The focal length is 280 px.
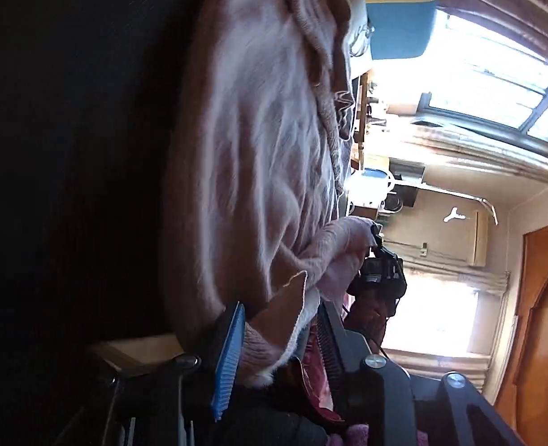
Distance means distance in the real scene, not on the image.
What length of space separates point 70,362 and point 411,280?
349.3 cm

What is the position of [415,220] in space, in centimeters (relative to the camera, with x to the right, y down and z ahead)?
(176.0, -4.5, 309.5)

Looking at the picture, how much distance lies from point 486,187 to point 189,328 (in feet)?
11.151

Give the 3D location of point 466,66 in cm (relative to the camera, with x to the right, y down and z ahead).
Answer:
(115.8, -97.1, 116.4)

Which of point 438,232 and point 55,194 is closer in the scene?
point 55,194

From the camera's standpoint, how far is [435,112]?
170.2cm

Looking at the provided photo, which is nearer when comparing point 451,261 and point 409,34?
point 409,34

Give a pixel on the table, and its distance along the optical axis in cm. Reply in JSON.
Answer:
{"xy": [63, 146], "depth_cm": 5.8}

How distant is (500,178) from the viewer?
7.040ft

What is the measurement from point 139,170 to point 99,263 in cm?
3.6

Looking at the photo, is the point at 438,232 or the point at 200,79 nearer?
the point at 200,79

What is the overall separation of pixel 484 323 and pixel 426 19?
3.481 meters

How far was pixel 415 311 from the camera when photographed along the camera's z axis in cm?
292.9

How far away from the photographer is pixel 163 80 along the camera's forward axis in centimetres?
9.0

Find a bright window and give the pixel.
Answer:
(489,69)

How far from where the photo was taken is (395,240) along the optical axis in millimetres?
3164

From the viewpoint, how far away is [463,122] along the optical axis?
1642 mm

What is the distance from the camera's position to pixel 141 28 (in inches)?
2.81

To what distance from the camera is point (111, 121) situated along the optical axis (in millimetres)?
73
